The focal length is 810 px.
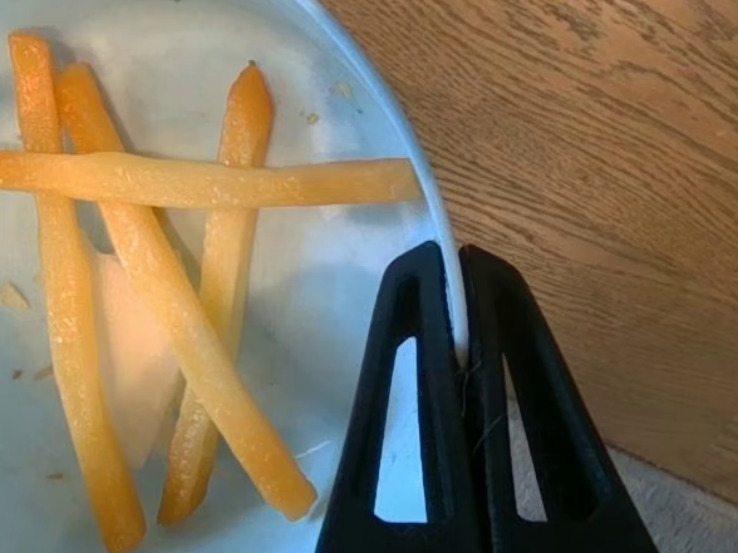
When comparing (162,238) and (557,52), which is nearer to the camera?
(162,238)

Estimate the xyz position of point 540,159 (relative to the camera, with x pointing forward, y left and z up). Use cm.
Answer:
(51.8, -10.9, 7.4)

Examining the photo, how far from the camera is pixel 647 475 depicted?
23.37 inches

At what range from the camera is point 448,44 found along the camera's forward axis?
498 millimetres

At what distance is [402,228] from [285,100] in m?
0.03

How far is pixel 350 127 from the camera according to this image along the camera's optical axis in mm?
147

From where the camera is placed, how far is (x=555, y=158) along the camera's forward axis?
51.7 cm

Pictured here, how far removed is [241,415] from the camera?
144mm

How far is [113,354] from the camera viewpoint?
158 millimetres

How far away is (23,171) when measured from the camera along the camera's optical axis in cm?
14.2

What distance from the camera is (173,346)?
147 mm

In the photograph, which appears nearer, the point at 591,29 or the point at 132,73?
the point at 132,73

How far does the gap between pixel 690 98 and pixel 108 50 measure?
0.43m

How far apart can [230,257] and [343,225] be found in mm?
22

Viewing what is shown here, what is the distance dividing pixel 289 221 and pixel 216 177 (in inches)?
0.76

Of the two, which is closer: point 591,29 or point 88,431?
point 88,431

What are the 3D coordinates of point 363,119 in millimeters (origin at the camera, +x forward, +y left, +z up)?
(145, 1, 28)
